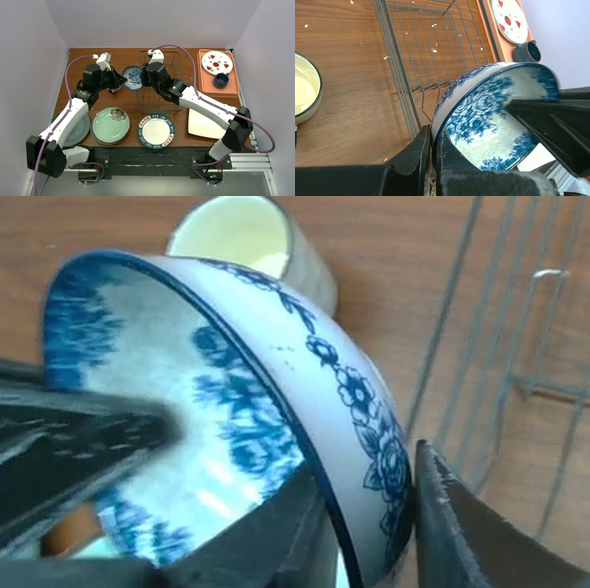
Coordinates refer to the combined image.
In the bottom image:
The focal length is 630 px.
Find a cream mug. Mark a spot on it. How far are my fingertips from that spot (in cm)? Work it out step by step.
Where the fingertips would meet: at (376, 458), depth ≈ 14.9 cm
Cream mug: at (250, 236), depth ≈ 41.0 cm
Forward = object depth − fingertip depth = 41.0 − 14.9 = 26.1 cm
Right of the fingertips ≈ -8.5 cm
Down from the fingertips ≈ -11.3 cm
Straight-line distance = √(forward² + right² + down²) = √(26.1² + (-8.5)² + (-11.3)²) = 29.7 cm
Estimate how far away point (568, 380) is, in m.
0.385
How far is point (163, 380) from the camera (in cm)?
18.6
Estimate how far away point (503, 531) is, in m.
0.093
